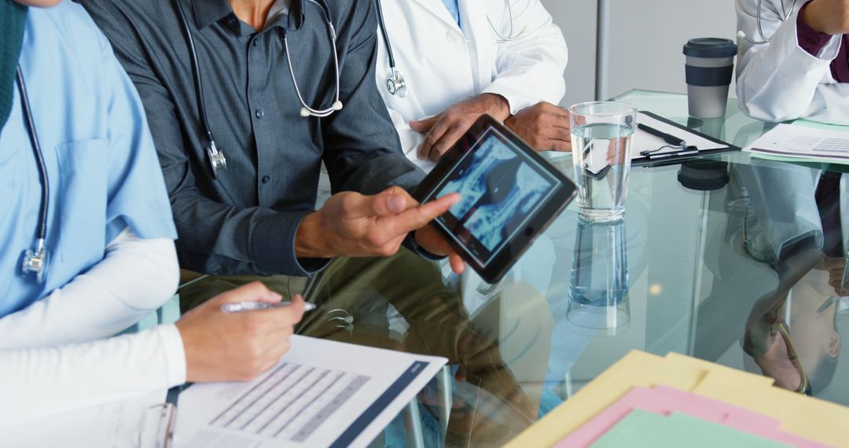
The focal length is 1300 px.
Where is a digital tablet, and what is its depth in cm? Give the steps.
Location: (495, 196)
Edges: (491, 117), (495, 281)
Size in pixels = sqrt((495 - 491)**2 + (281 - 117)**2) = 164 px
Real size ~ 19.3 cm
Distance = focal length * real size / size in pixels = 1300 * 19.3 / 164 = 153.0 cm
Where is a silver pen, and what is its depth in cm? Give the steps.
Location: (260, 306)
Edges: (221, 307), (315, 306)
Size in pixels = sqrt((315 - 221)**2 + (307 - 306)**2) = 94 px
Real size ~ 10.7 cm
Distance = focal length * real size / size in pixels = 1300 * 10.7 / 94 = 148.0 cm
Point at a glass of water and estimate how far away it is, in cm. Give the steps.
Location: (602, 157)
Edges: (601, 222), (602, 101)
Size in pixels = sqrt((602 - 601)**2 + (222 - 101)**2) = 121 px
Real size ~ 17.1 cm
Distance = focal length * real size / size in pixels = 1300 * 17.1 / 121 = 183.7 cm
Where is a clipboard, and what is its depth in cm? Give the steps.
Location: (683, 136)
Edges: (632, 157), (739, 147)
Size in pixels = sqrt((739 - 632)**2 + (157 - 147)**2) = 107 px
Real size ~ 17.3 cm
Distance = focal length * real size / size in pixels = 1300 * 17.3 / 107 = 210.2 cm
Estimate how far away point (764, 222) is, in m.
1.82
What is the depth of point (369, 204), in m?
1.60
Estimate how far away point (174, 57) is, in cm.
181.6
